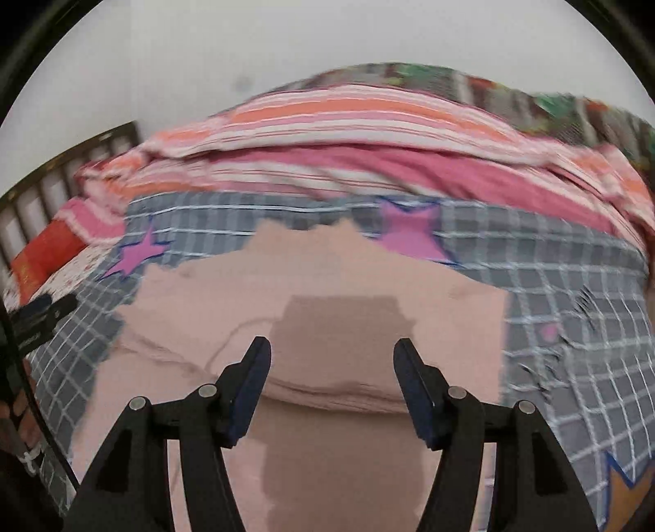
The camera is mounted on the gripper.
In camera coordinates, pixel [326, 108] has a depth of 305 millimeters.
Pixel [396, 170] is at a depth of 292 millimeters.
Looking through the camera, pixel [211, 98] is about 563 millimeters away.
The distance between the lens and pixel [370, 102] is 294 millimeters.
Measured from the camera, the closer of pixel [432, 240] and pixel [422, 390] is pixel [422, 390].
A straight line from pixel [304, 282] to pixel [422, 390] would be 204 millimeters long.
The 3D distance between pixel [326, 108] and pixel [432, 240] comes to 239 millimeters.
